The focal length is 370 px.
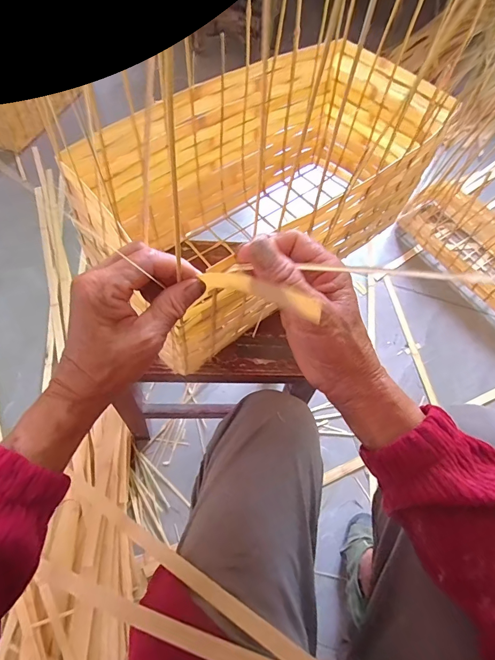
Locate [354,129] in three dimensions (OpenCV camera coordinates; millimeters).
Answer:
(160, -300, 559)

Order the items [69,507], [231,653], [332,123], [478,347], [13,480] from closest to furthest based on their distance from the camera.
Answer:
[13,480] → [231,653] → [332,123] → [69,507] → [478,347]

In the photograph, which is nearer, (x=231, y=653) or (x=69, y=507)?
(x=231, y=653)

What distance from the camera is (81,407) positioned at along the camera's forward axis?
0.260 m

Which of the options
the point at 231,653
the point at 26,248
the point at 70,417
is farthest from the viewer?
the point at 26,248

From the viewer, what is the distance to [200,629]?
0.972 ft

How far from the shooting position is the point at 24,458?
234mm

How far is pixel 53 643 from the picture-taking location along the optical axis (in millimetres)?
603

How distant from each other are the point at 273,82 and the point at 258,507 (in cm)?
50.1

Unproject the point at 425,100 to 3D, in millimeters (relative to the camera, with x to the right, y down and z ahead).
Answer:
(221, -285, 463)

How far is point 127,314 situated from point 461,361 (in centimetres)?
87.3

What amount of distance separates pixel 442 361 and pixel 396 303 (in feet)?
0.584

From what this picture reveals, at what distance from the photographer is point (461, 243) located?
1042 millimetres

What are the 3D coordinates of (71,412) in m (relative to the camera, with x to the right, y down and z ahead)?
(-0.120, 0.056, 0.255)

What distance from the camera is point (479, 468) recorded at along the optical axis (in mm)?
244

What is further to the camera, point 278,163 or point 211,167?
point 278,163

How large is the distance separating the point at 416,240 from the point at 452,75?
3.229 feet

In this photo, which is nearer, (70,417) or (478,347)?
(70,417)

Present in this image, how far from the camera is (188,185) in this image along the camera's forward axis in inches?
19.90

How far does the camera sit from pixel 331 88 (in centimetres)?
53.8

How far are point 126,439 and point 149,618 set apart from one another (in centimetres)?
45.8

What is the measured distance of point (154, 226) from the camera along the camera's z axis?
516mm

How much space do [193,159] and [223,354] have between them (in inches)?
9.96
